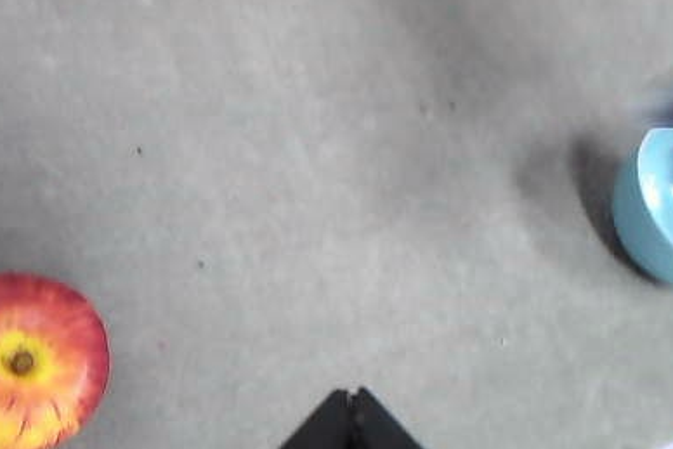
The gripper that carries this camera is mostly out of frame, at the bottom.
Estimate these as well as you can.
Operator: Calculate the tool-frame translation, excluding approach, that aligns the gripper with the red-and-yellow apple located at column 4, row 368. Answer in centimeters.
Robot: Aligning the claw with the red-and-yellow apple located at column 4, row 368 in the gripper frame takes 12.6 centimeters left and 6.8 centimeters down.
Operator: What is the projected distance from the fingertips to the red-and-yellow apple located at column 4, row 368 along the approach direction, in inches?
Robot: 5.9 inches forward.
